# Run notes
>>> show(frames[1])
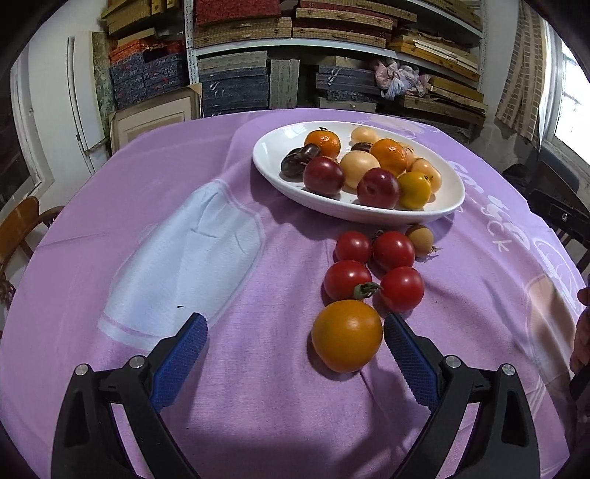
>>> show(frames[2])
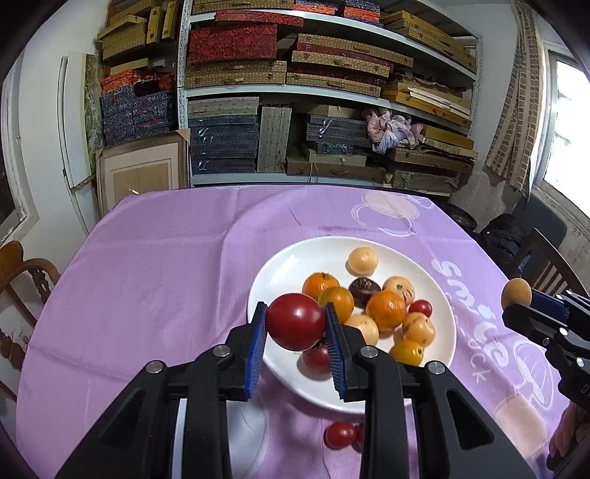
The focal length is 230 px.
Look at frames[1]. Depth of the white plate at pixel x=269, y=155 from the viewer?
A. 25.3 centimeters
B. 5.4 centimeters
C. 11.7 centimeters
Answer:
A. 25.3 centimeters
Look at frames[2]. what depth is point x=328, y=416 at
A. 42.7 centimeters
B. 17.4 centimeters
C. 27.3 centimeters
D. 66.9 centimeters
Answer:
B. 17.4 centimeters
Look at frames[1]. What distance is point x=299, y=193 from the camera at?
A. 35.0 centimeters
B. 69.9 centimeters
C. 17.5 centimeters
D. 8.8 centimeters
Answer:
C. 17.5 centimeters
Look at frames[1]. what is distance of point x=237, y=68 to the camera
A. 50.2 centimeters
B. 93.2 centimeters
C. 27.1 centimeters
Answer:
B. 93.2 centimeters
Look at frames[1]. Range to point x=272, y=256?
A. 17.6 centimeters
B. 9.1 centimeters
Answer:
A. 17.6 centimeters
